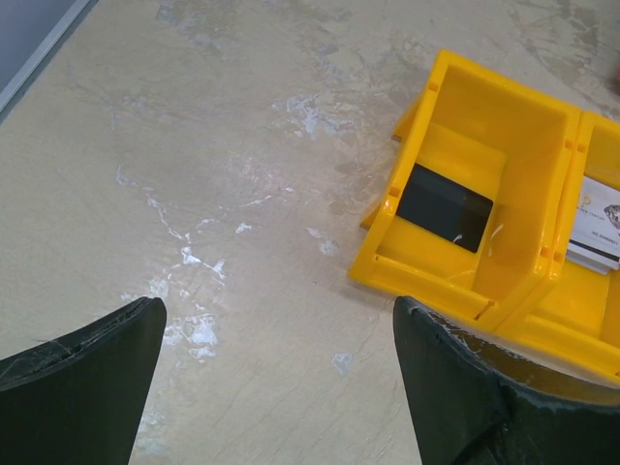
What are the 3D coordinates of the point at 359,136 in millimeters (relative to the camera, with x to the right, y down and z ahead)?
(44, -86, 376)

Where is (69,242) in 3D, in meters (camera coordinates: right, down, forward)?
(-0.189, 0.008, 0.319)

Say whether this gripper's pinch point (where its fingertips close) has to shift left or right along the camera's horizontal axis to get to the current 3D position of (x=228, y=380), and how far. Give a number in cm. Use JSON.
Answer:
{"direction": "left", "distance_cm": 5.1}

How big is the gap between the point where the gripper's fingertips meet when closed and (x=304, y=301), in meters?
0.189

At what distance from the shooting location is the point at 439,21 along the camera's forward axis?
41.9cm

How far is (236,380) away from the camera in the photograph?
0.313m

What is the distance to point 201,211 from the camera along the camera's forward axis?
339 mm

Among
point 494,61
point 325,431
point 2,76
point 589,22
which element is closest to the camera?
point 325,431

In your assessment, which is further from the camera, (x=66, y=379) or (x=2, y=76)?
(x=2, y=76)

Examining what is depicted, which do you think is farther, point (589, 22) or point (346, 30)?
point (589, 22)

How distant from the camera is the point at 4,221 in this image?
12.44 inches

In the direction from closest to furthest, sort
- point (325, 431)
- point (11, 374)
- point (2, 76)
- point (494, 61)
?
point (11, 374), point (325, 431), point (2, 76), point (494, 61)

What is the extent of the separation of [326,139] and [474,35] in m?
0.196

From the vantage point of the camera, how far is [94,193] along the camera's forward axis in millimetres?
331

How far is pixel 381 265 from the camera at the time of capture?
1.005ft

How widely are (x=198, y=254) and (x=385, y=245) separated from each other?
0.505 feet

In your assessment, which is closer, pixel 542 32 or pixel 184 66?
pixel 184 66

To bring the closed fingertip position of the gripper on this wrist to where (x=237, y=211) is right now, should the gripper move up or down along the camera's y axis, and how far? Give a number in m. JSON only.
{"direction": "up", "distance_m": 0.044}

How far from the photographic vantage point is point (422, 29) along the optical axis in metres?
0.414

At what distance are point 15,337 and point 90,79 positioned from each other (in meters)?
0.219

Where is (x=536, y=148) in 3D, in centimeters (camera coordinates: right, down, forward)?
(18.3, -6.8, 34.1)

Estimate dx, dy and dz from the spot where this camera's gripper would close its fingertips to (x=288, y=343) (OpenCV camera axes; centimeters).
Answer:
(-0.6, 6.0, 17.7)

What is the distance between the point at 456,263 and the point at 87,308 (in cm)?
30.0

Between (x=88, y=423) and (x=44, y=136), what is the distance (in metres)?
0.322

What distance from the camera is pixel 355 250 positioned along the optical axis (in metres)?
0.350

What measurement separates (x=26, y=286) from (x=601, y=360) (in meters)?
0.441

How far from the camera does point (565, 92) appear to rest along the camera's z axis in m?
0.420
